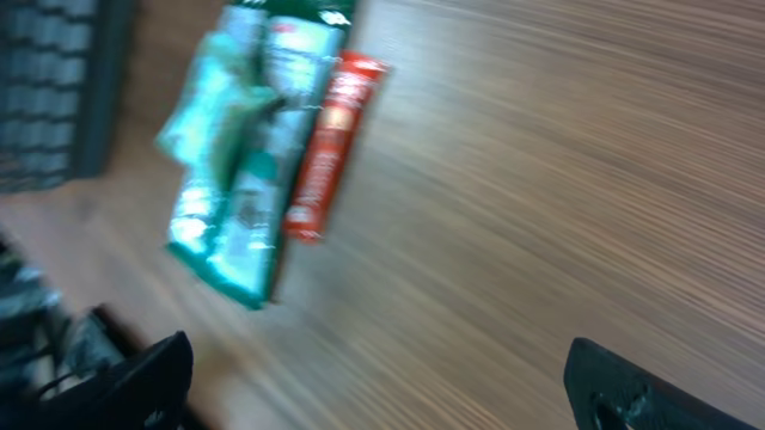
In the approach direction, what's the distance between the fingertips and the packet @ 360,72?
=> I'd say 23.6 centimetres.
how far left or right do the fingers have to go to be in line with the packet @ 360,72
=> 1.5 centimetres to the left.
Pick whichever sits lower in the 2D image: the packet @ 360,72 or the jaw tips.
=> In the 2D image, the jaw tips appear lower than the packet @ 360,72.
